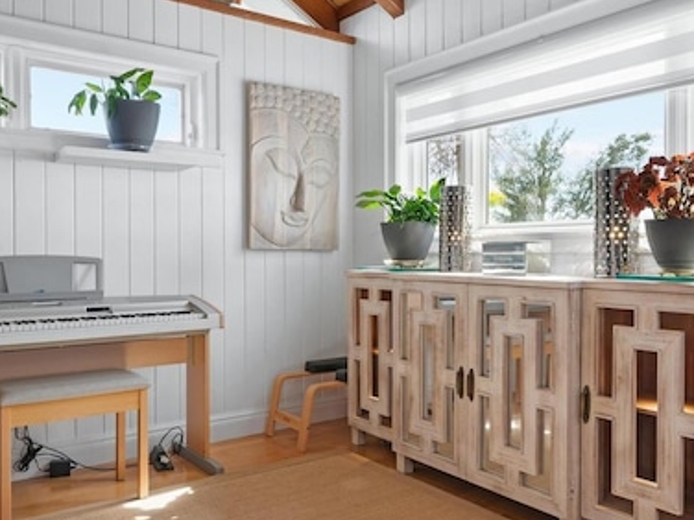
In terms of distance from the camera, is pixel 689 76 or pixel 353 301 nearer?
pixel 689 76

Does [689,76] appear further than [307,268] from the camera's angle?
No

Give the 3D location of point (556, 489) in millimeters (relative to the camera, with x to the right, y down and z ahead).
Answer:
(739, 813, 2383)

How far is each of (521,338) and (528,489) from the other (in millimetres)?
558

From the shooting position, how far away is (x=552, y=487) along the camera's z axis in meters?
2.40

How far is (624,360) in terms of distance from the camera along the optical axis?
2230 millimetres

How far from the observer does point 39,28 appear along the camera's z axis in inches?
117

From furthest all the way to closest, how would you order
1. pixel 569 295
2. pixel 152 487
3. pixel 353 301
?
1. pixel 353 301
2. pixel 152 487
3. pixel 569 295

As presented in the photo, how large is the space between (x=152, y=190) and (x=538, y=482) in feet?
7.32

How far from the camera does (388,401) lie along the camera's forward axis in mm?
3187

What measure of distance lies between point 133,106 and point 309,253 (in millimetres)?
1391

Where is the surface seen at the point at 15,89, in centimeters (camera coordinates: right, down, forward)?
(-154, -79, 298)

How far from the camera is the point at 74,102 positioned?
296 cm

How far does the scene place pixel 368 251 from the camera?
4.01m

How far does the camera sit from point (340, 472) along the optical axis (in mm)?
3026

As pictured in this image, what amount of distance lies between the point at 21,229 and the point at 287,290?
1482mm

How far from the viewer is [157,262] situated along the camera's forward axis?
335cm

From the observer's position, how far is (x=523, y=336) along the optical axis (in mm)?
2494

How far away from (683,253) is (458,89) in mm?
1609

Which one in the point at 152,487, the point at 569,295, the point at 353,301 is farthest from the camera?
the point at 353,301

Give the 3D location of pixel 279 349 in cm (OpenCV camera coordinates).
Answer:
(-40, 52, 383)

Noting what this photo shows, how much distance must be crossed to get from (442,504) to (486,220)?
4.75 ft

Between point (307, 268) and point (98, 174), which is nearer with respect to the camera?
point (98, 174)
